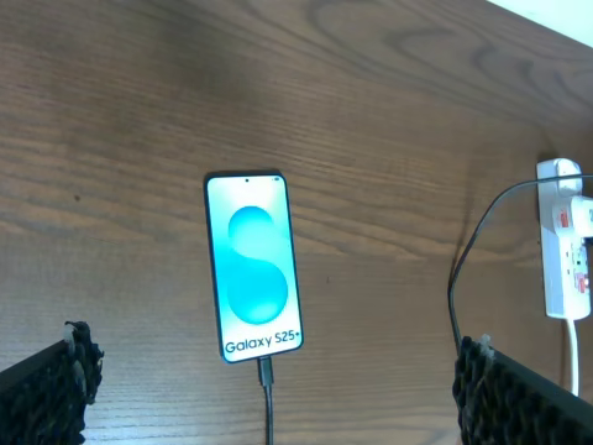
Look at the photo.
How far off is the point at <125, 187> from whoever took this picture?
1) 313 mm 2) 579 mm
1) 313 mm

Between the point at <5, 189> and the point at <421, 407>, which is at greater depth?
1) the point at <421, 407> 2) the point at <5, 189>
1) the point at <421, 407>

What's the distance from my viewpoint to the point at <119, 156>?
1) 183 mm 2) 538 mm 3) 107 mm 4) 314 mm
4) 314 mm

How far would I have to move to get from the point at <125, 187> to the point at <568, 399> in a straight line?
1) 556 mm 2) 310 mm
2) 310 mm

